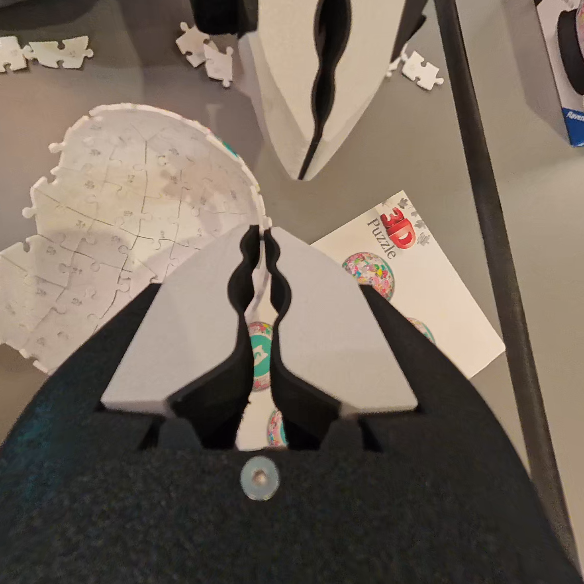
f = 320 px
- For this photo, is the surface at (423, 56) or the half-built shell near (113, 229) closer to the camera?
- The half-built shell near (113, 229) is in front.
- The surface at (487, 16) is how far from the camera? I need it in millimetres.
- Around 295 mm.
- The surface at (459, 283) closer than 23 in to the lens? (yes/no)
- yes
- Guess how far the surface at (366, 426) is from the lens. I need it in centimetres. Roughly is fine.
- 7 cm from the camera.
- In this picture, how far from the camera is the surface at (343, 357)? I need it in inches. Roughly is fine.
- Maybe 3 in.
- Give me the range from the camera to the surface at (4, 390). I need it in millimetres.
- About 192 mm.
